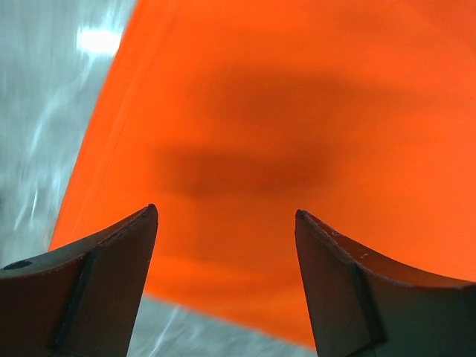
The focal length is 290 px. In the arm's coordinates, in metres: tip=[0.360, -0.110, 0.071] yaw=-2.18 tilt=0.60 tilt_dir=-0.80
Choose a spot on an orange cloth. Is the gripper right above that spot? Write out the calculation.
Orange cloth: at (245, 111)
Going straight down, the gripper lands at: (218, 182)
Error right in the picture ≈ 0.018 m
Error up in the picture ≈ 0.048 m
Picture right, in the arm's axes = (cos(yaw), sin(yaw)) = (cos(-2.18), sin(-2.18)) = (-0.572, -0.820)
Picture up, in the arm's axes = (-sin(yaw), cos(yaw)) = (0.820, -0.572)
Move = error right × picture right + error up × picture up = 0.018 × (-0.572, -0.820) + 0.048 × (0.820, -0.572) = (0.029, -0.042) m
Goal = tip + move = (0.360, -0.110) + (0.029, -0.042) = (0.389, -0.152) m
Distance to move = √(0.029² + (-0.042)²) = 0.051 m
Lined up (within 0.02 m)? 0.051 ≥ 0.02, so no
